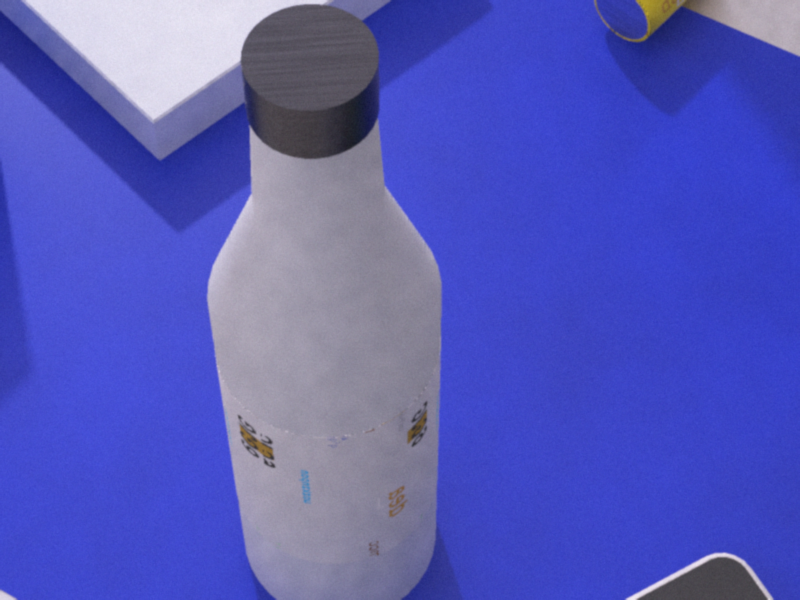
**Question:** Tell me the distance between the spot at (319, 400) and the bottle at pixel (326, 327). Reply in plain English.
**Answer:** The bottle at pixel (326, 327) lies at a distance from the spot at (319, 400) of about 2.4 cm.

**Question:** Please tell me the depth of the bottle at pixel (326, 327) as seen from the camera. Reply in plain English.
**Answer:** From the viewpoint of this photo, the bottle at pixel (326, 327) is 48.3 cm away.

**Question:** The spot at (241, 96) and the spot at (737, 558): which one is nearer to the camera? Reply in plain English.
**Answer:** Between the spot at (241, 96) and the spot at (737, 558), the one that comes first in depth is the spot at (737, 558).

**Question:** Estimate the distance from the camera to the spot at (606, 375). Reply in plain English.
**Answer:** Relative to the camera, the spot at (606, 375) sits at a depth of 65.8 cm.

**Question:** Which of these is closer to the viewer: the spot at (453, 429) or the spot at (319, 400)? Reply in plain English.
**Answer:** Of the spot at (453, 429) and the spot at (319, 400), nearest the camera position is the spot at (319, 400).

